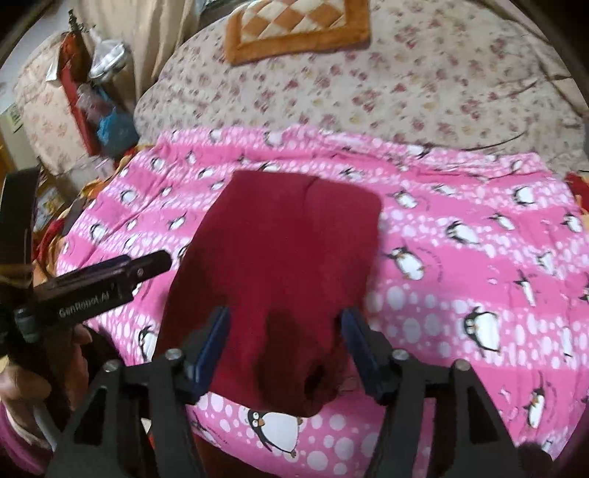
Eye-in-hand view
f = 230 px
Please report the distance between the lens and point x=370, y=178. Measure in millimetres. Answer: Somewhere near 387 millimeters.
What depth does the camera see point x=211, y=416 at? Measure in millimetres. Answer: Somewhere near 177 millimeters.
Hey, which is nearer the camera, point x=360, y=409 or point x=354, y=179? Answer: Looks like point x=360, y=409.
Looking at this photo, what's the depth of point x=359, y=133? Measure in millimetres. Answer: About 408 millimeters from the camera.
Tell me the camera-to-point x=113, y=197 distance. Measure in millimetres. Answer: It's about 482 millimeters away.
